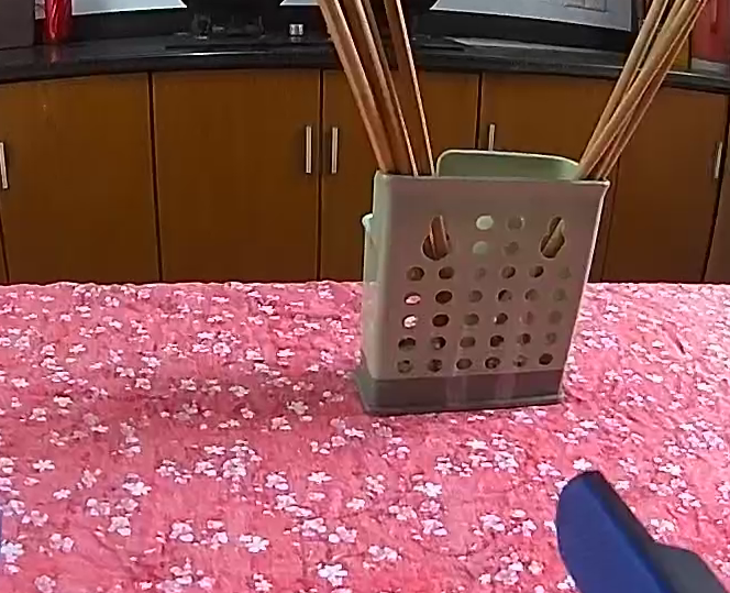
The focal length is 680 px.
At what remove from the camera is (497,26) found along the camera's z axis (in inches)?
82.75

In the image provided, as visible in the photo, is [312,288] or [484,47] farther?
[484,47]

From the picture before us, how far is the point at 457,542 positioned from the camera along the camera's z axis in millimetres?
308

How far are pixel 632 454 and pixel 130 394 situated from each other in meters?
0.31

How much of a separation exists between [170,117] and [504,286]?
1251mm

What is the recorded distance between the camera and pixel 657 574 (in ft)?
0.28

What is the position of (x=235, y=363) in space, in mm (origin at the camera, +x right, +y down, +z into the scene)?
(-87, 46, 451)

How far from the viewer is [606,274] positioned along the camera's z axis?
187.7 centimetres

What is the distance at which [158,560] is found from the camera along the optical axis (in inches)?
11.06

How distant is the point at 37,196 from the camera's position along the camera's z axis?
1453 millimetres

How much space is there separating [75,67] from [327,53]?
0.57 m

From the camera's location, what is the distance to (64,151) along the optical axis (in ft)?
4.68

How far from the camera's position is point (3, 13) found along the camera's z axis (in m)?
1.69

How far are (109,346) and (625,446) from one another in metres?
0.35

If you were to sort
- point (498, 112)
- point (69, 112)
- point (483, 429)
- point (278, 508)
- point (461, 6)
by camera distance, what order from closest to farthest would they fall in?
point (278, 508) < point (483, 429) < point (69, 112) < point (498, 112) < point (461, 6)

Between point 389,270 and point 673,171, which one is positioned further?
point 673,171

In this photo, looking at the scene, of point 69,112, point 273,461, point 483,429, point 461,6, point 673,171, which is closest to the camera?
point 273,461

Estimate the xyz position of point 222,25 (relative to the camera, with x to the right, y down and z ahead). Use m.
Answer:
(-0.359, -0.711, 1.646)

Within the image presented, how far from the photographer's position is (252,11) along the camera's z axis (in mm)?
1603

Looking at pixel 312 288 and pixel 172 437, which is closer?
pixel 172 437

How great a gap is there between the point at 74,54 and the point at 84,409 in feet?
4.46

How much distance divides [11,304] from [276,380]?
250 millimetres

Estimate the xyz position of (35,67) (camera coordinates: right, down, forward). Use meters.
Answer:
(-0.736, -0.526, 1.343)
